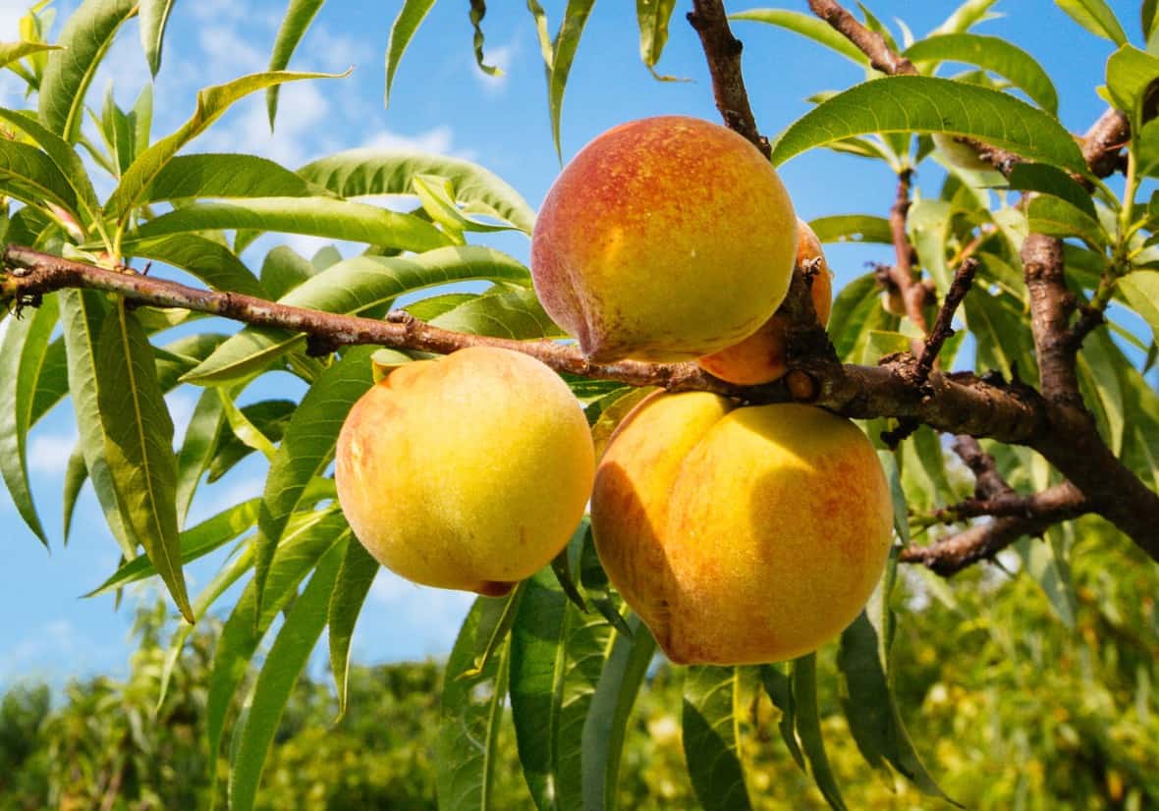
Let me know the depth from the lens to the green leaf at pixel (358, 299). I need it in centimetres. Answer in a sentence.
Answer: The estimated depth of the green leaf at pixel (358, 299) from the camera is 46.4 cm.
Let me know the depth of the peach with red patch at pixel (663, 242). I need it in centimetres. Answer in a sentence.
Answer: The estimated depth of the peach with red patch at pixel (663, 242) from the camera is 36.7 cm.
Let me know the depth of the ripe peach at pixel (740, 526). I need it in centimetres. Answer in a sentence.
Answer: The estimated depth of the ripe peach at pixel (740, 526) from the camera is 40.0 cm.
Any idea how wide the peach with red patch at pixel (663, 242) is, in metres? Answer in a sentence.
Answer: A gripper closing on the peach with red patch at pixel (663, 242) needs an opening of about 0.062 m.
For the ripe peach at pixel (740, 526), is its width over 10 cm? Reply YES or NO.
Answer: NO.
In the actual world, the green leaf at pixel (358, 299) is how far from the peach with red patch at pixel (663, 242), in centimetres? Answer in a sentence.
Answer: The distance from the green leaf at pixel (358, 299) to the peach with red patch at pixel (663, 242) is 12.7 cm.
